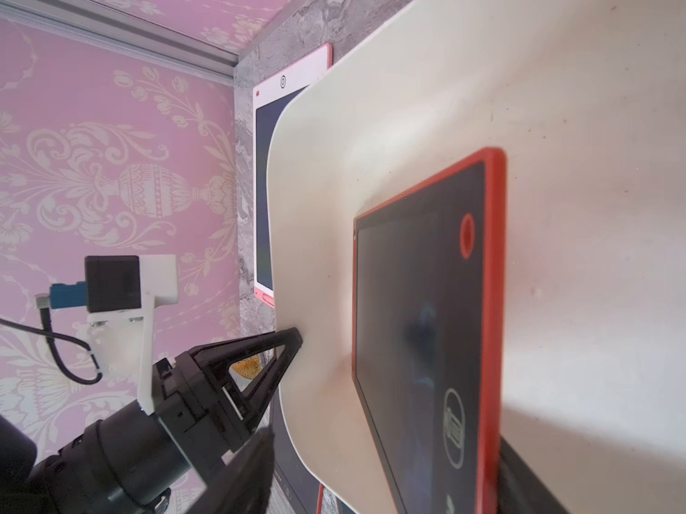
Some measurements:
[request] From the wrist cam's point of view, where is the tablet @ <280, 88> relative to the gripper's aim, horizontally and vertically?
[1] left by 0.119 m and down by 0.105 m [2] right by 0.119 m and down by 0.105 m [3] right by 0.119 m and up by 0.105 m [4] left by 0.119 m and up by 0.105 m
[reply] 4
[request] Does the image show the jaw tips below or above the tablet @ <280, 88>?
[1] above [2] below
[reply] 2
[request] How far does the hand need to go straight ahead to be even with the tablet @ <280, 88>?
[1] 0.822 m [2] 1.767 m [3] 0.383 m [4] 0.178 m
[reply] 3
